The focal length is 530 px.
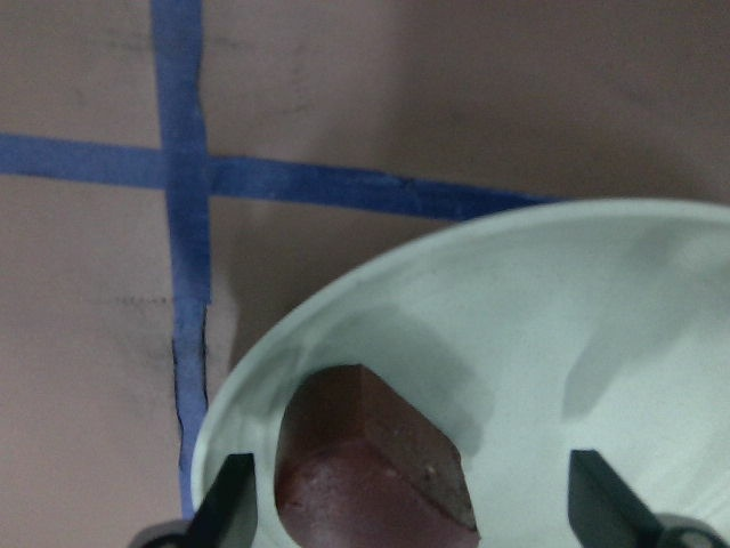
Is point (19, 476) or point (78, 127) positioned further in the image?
point (19, 476)

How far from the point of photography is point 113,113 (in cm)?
11.5

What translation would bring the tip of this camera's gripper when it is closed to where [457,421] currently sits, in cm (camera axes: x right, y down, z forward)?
(1.6, -1.2, 0.6)

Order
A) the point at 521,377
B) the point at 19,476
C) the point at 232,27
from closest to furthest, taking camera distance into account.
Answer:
the point at 232,27
the point at 521,377
the point at 19,476

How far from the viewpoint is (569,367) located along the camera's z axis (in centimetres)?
15.4

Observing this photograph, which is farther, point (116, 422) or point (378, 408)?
point (116, 422)

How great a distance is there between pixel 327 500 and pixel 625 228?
3.57 inches

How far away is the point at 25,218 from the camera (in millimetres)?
128

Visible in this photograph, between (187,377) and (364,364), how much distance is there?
0.05m

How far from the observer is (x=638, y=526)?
0.11 m

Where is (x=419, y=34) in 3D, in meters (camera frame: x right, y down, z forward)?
(0.010, -0.049, 0.108)

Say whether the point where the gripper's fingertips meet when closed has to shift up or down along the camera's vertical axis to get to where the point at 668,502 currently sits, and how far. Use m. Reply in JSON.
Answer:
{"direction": "down", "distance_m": 0.025}

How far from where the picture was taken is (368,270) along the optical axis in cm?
11.0

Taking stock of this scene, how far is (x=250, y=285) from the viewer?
0.459 ft

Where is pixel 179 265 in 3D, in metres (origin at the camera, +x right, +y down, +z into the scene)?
(-0.048, -0.003, 0.136)

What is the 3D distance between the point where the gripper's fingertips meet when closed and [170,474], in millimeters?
84

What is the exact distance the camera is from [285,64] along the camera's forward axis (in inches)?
4.35

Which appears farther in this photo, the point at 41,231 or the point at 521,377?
the point at 521,377

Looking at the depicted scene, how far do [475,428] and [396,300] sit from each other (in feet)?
0.19

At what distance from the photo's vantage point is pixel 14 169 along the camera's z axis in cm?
12.1

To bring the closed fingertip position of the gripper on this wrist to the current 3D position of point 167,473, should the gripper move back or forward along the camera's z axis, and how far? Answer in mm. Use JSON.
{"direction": "forward", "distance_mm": 22}

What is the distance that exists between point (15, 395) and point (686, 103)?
0.20 metres

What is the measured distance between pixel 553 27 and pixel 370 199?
53mm

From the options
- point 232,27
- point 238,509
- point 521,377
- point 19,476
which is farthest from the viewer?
point 19,476

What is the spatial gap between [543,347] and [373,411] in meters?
0.06

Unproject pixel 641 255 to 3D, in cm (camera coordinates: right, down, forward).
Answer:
(6.7, -0.5, 12.9)

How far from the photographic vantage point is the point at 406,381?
0.16 metres
